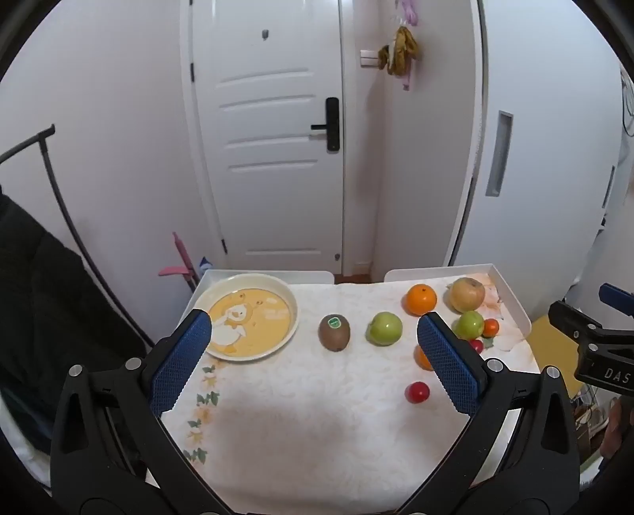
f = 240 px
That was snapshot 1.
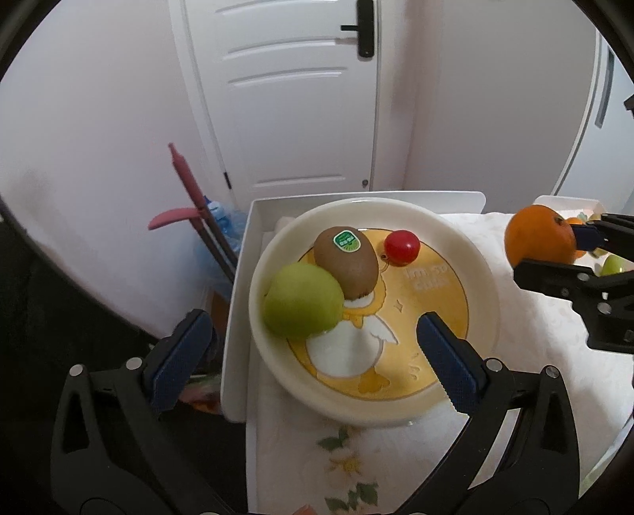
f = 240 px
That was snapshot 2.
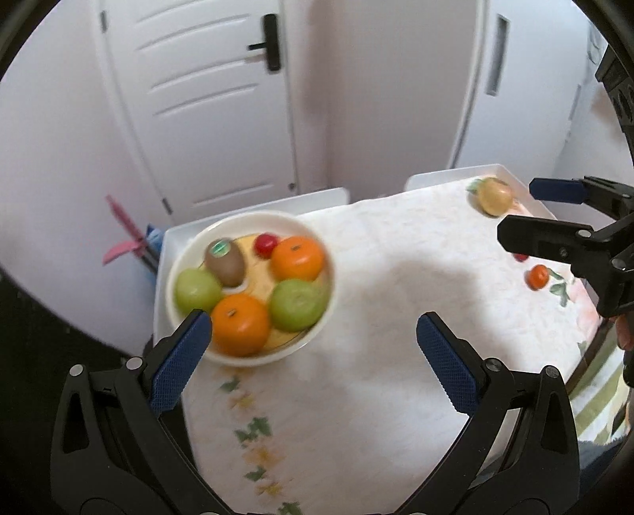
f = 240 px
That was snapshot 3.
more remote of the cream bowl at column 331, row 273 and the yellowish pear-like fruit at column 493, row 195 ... the yellowish pear-like fruit
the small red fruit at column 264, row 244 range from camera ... 28.5 cm
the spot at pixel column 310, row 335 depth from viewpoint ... 20.4 cm
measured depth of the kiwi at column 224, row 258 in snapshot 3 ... 25.6 cm
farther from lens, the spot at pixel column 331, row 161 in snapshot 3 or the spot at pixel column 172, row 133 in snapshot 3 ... the spot at pixel column 331, row 161 in snapshot 3
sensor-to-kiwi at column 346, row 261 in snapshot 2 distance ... 17.6 cm
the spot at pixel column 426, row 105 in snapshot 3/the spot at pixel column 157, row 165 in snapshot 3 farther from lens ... the spot at pixel column 157, row 165 in snapshot 3
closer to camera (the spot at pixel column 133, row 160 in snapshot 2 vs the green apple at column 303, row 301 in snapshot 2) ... the green apple at column 303, row 301 in snapshot 2
